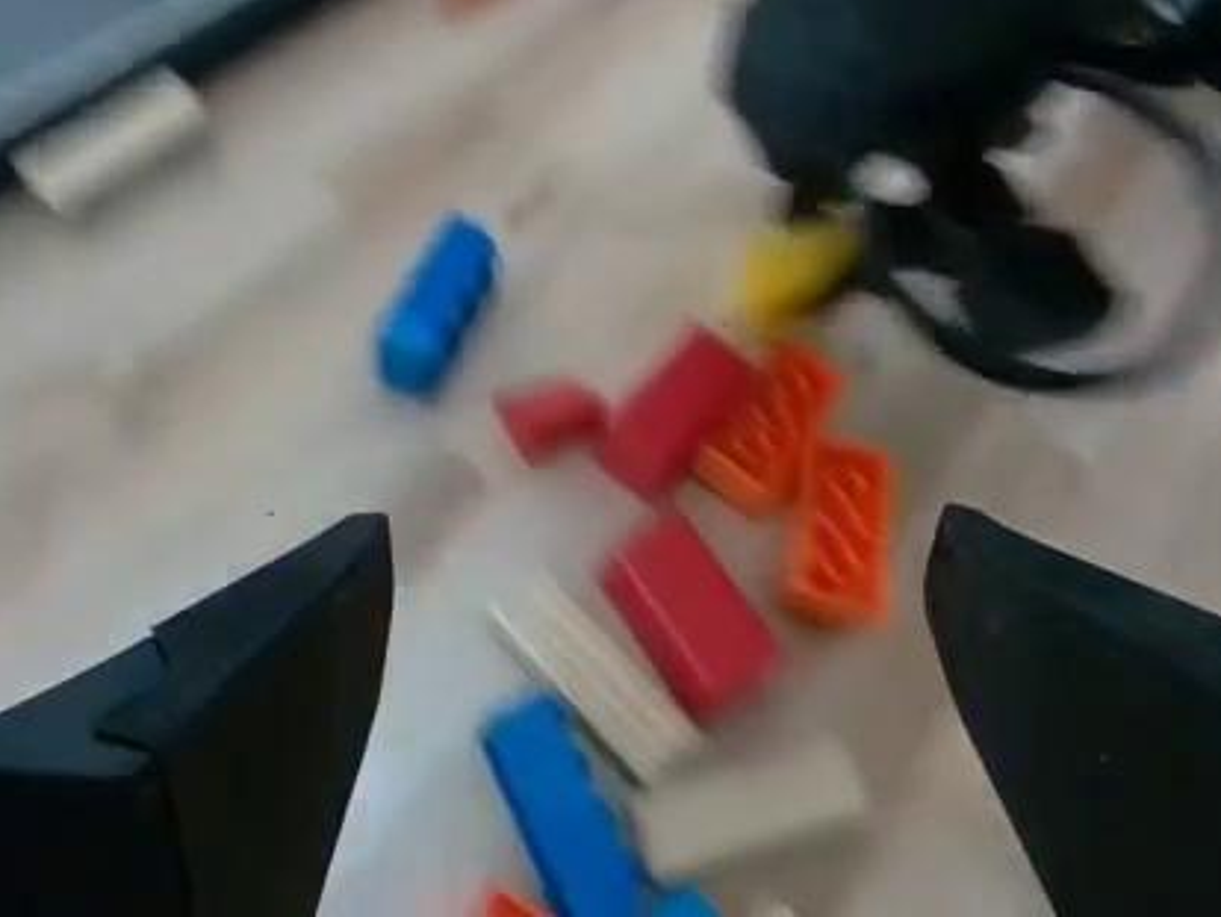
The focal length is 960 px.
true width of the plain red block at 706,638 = 36 millimeters
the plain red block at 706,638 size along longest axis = 63 millimeters
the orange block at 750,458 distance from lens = 354 millimeters
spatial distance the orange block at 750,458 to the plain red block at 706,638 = 75 millimeters
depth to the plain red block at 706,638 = 309 millimeters
